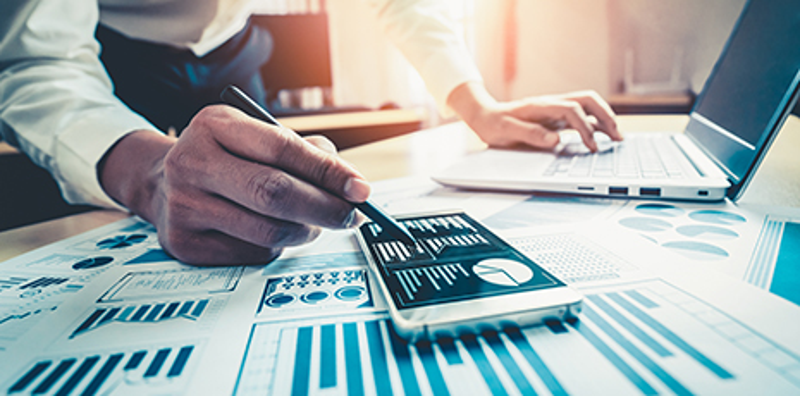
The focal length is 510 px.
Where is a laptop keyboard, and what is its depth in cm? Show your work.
Pixel: (621, 159)
Opposite edges: (546, 169), (683, 157)
Span in the image = sqrt((683 - 546)^2 + (169 - 157)^2) = 138 px
True span: about 10.8 cm
Distance = focal length * true span / span in the image = 510 * 10.8 / 138 = 39.9 cm
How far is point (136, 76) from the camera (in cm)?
55.1
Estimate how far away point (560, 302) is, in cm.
17.2
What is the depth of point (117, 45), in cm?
51.9
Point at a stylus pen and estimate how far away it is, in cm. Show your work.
Pixel: (363, 205)
Opposite edges: (226, 88), (413, 245)
Span in the image = sqrt((413 - 226)^2 + (245 - 88)^2) = 244 px
True span: about 11.5 cm
Distance = focal length * true span / span in the image = 510 * 11.5 / 244 = 24.0 cm
